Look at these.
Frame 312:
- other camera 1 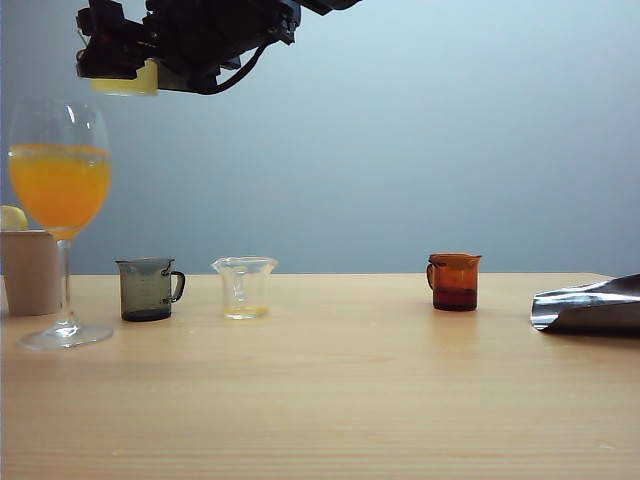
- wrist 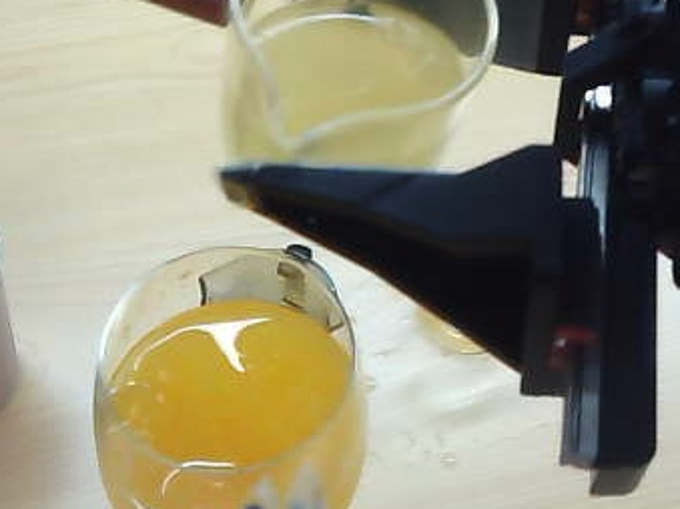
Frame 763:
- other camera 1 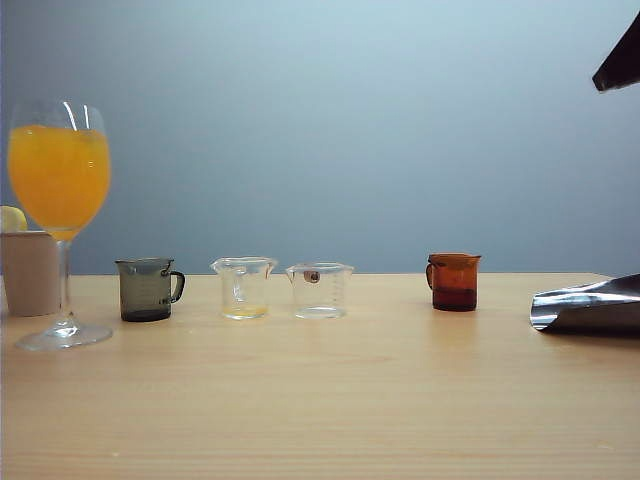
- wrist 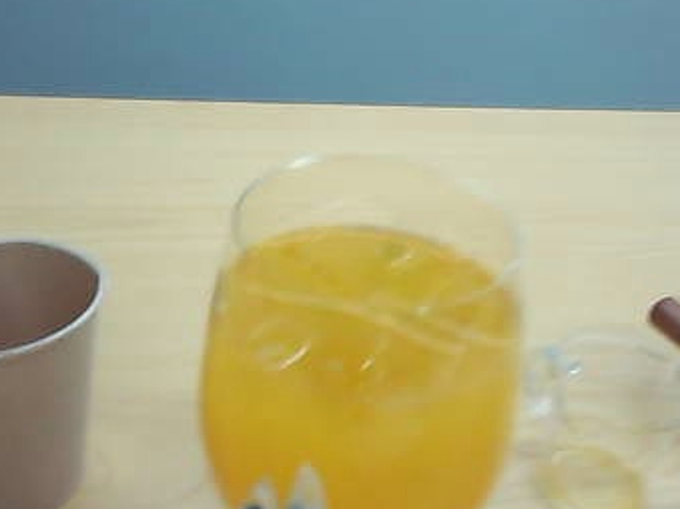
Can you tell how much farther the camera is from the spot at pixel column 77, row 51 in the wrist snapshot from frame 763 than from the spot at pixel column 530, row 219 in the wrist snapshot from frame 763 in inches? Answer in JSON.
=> {"estimate_in": 48.2}
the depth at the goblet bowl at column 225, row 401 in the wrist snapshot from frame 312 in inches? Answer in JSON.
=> {"estimate_in": 9.6}
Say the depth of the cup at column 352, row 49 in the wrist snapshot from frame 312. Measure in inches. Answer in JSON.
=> {"estimate_in": 8.0}
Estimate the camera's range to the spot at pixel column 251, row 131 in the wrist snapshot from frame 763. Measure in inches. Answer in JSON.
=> {"estimate_in": 27.4}
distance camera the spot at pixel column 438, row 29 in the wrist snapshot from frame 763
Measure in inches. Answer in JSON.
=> {"estimate_in": 75.7}
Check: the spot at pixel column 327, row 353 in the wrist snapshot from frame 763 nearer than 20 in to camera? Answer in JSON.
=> {"estimate": true}
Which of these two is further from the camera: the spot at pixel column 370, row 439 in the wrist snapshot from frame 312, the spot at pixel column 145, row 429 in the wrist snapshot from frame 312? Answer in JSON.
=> {"estimate": "spot at pixel column 370, row 439 in the wrist snapshot from frame 312"}
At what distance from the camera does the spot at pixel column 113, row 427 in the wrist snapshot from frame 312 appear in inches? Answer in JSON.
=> {"estimate_in": 9.3}
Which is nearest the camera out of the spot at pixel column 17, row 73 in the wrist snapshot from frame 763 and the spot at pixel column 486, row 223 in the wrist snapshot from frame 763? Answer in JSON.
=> {"estimate": "spot at pixel column 486, row 223 in the wrist snapshot from frame 763"}
